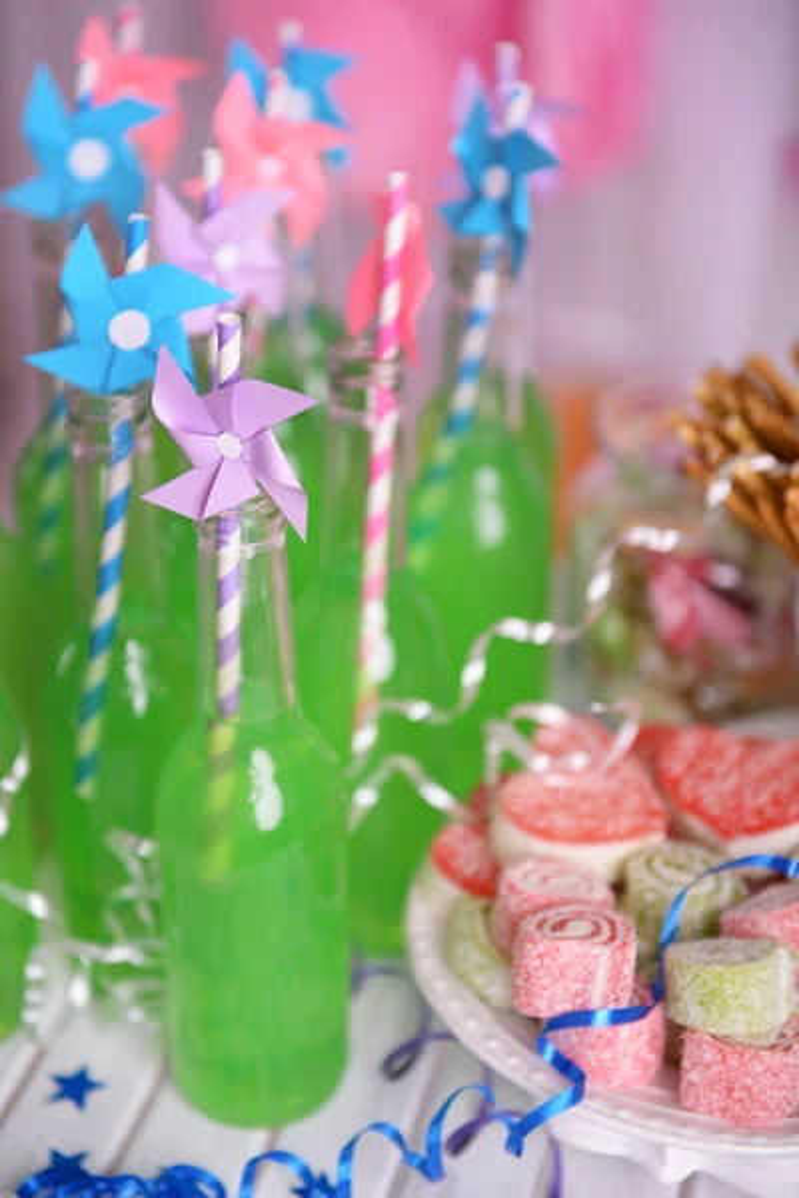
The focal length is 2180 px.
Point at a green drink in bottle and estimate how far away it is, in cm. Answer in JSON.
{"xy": [254, 831], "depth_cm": 68.5}
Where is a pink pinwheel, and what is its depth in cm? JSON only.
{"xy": [226, 446], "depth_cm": 64.1}
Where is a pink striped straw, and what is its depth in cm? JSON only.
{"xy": [380, 468], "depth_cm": 74.4}
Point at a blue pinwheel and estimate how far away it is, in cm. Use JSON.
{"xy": [122, 320], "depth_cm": 68.8}
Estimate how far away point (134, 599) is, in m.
0.746
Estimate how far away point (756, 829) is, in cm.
73.7
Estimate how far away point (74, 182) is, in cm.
79.6
